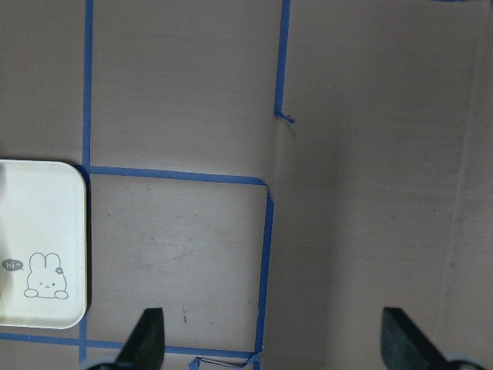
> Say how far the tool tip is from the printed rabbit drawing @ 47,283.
My estimate: 432 millimetres.
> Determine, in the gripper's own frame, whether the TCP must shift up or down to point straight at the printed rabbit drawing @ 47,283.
The gripper should go down.
